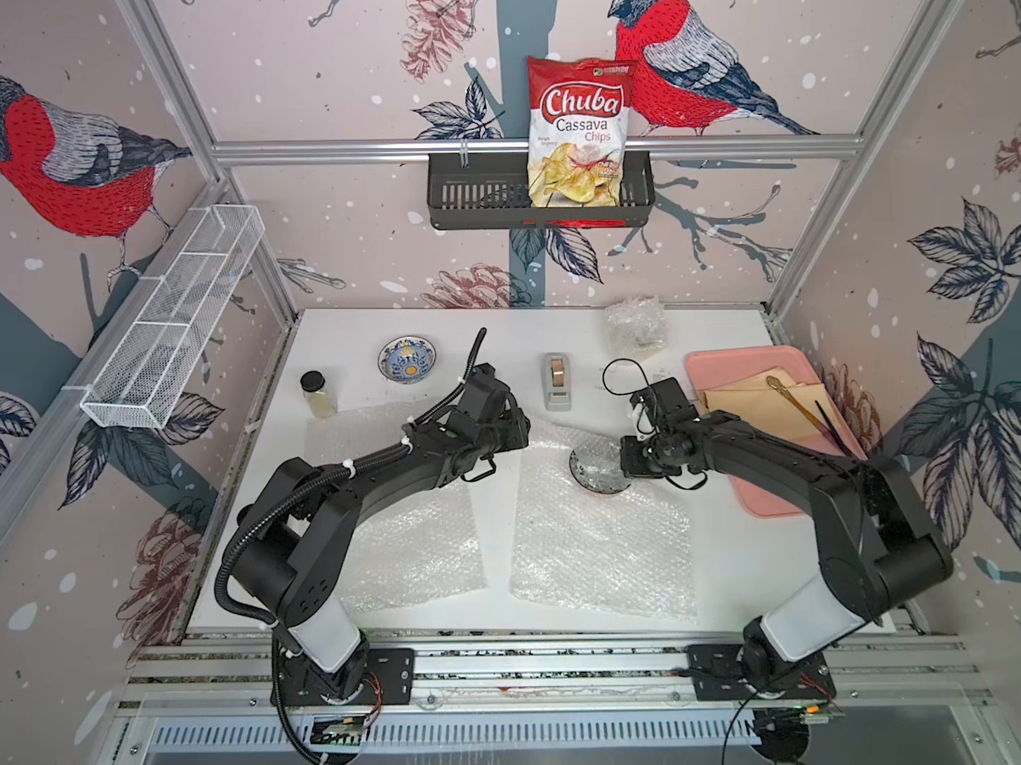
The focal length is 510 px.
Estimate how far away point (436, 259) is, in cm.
116.7
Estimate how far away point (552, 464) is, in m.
0.959
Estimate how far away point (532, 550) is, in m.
0.862
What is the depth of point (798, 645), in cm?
60.4
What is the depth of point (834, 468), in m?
0.511
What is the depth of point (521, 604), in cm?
81.2
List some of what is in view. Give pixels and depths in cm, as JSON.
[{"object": "blue yellow patterned bowl", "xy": [404, 359], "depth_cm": 111.8}, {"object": "glass jar black lid", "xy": [323, 404], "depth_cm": 101.3}, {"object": "gold spoon", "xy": [771, 380], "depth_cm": 108.3}]
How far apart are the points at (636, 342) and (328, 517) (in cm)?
77.0
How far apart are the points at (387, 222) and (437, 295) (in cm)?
22.3
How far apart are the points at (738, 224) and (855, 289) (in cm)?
26.1
